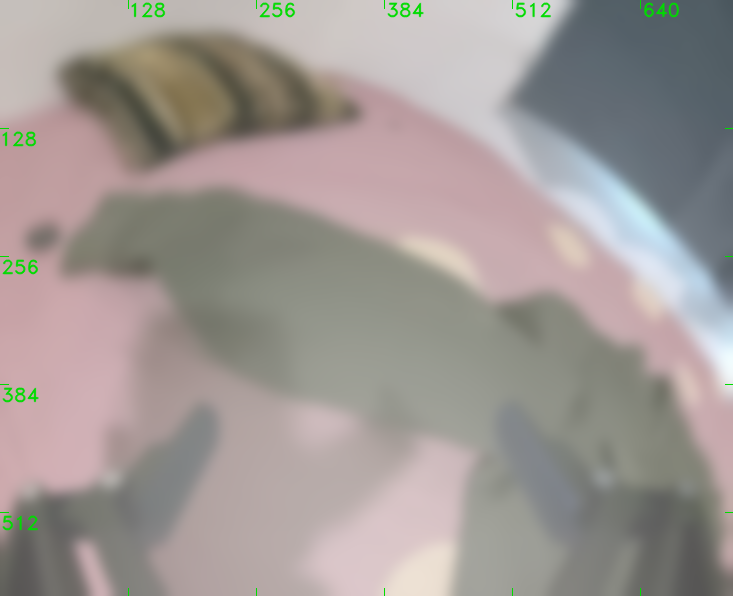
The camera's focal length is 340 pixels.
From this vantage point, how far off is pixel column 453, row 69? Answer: 72.9 cm
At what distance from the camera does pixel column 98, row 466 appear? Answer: 11.6 cm
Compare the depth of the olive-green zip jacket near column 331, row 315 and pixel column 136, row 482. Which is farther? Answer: the olive-green zip jacket near column 331, row 315
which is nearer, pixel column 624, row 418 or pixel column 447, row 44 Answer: pixel column 624, row 418
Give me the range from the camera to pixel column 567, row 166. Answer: 71.9 cm
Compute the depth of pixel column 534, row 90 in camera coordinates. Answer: 63.2 cm
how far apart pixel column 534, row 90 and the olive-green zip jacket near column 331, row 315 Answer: 76.8 cm
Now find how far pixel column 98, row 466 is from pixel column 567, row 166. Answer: 97.2 cm
